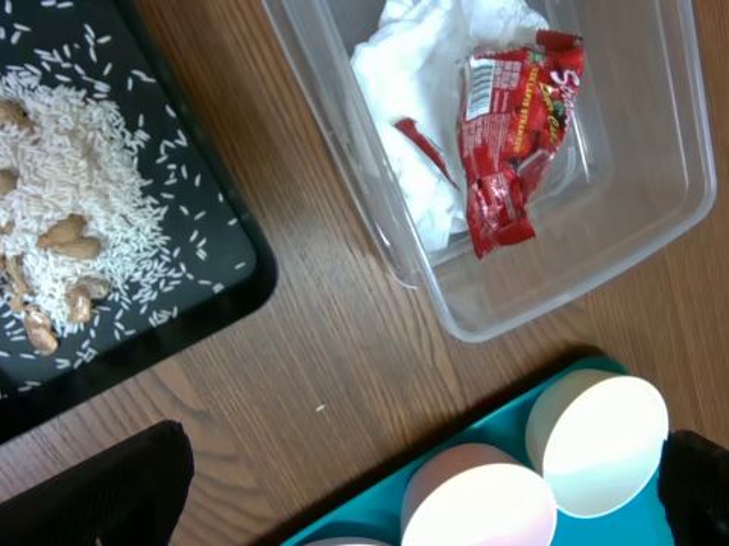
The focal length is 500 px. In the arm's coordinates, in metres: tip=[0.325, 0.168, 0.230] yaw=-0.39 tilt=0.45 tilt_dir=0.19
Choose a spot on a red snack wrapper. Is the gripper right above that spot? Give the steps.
Red snack wrapper: at (521, 82)
Where the gripper would land: (285, 252)
Offset right in the image ≈ 0.122 m
Offset up in the image ≈ 0.100 m
Image right, in the arm's axes = (cos(yaw), sin(yaw)) = (cos(-0.39), sin(-0.39)) = (0.925, -0.380)
Image up, in the arm's axes = (-sin(yaw), cos(yaw)) = (0.380, 0.925)
Move = offset right * image right + offset up * image up = 0.122 * (0.925, -0.380) + 0.100 * (0.380, 0.925) = (0.151, 0.046) m
Target = tip + move = (0.325, 0.168) + (0.151, 0.046) = (0.476, 0.214) m
Distance to move = sqrt(0.151^2 + 0.046^2) = 0.158 m
Lined up (within 0.02 m)? 0.158 >= 0.02, so no
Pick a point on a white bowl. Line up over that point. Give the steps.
White bowl: at (599, 414)
Where the gripper would land: (285, 252)
Offset right in the image ≈ 0.214 m
Offset up in the image ≈ -0.126 m
Image right, in the arm's axes = (cos(yaw), sin(yaw)) = (cos(-0.39), sin(-0.39)) = (0.925, -0.380)
Image up, in the arm's axes = (-sin(yaw), cos(yaw)) = (0.380, 0.925)
Move = offset right * image right + offset up * image up = 0.214 * (0.925, -0.380) + (-0.126) * (0.380, 0.925) = (0.150, -0.198) m
Target = tip + move = (0.325, 0.168) + (0.150, -0.198) = (0.475, -0.030) m
Distance to move = sqrt(0.150^2 + (-0.198)^2) = 0.248 m
Already lined up (within 0.02 m)? 0.248 >= 0.02, so no
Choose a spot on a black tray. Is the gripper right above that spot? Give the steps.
Black tray: at (38, 385)
Where the gripper would land: (285, 252)
Offset right in the image ≈ -0.139 m
Offset up in the image ≈ -0.070 m
Image right, in the arm's axes = (cos(yaw), sin(yaw)) = (cos(-0.39), sin(-0.39)) = (0.925, -0.380)
Image up, in the arm's axes = (-sin(yaw), cos(yaw)) = (0.380, 0.925)
Move = offset right * image right + offset up * image up = -0.139 * (0.925, -0.380) + (-0.070) * (0.380, 0.925) = (-0.155, -0.012) m
Target = tip + move = (0.325, 0.168) + (-0.155, -0.012) = (0.170, 0.156) m
Distance to move = sqrt((-0.155)^2 + (-0.012)^2) = 0.155 m
Lined up (within 0.02 m)? 0.155 >= 0.02, so no
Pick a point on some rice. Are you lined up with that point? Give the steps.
Rice: at (82, 181)
Where the gripper would land: (285, 252)
Offset right in the image ≈ -0.103 m
Offset up in the image ≈ 0.044 m
Image right, in the arm's axes = (cos(yaw), sin(yaw)) = (cos(-0.39), sin(-0.39)) = (0.925, -0.380)
Image up, in the arm's axes = (-sin(yaw), cos(yaw)) = (0.380, 0.925)
Move = offset right * image right + offset up * image up = -0.103 * (0.925, -0.380) + 0.044 * (0.380, 0.925) = (-0.079, 0.080) m
Target = tip + move = (0.325, 0.168) + (-0.079, 0.080) = (0.246, 0.248) m
Distance to move = sqrt((-0.079)^2 + 0.080^2) = 0.112 m
Lined up (within 0.02 m)? 0.112 >= 0.02, so no
